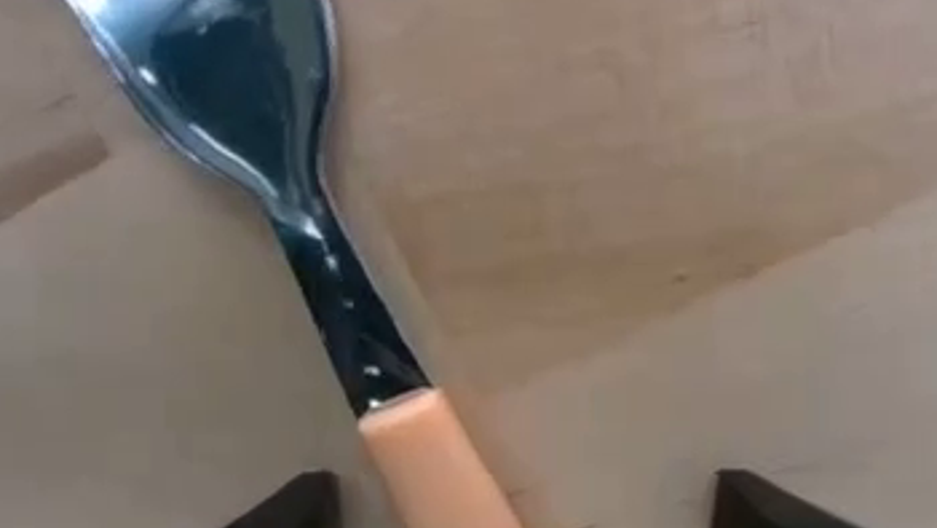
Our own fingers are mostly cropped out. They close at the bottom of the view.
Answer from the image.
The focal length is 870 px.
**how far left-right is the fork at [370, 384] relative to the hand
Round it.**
Probably 2 cm left.

